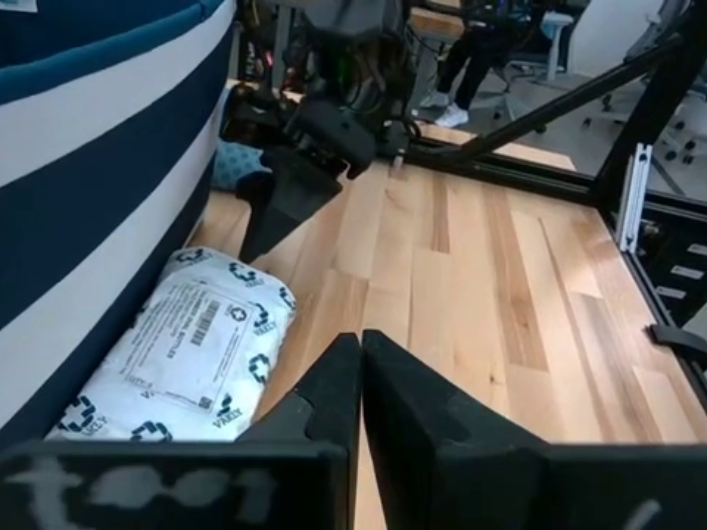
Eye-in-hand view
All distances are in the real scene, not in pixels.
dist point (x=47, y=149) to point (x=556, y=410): 416 millimeters
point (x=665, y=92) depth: 642 millimeters
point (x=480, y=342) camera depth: 466 millimeters
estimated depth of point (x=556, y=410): 419 millimeters
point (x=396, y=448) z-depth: 75 millimeters
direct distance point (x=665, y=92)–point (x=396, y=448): 736 millimeters
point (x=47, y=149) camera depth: 165 millimeters
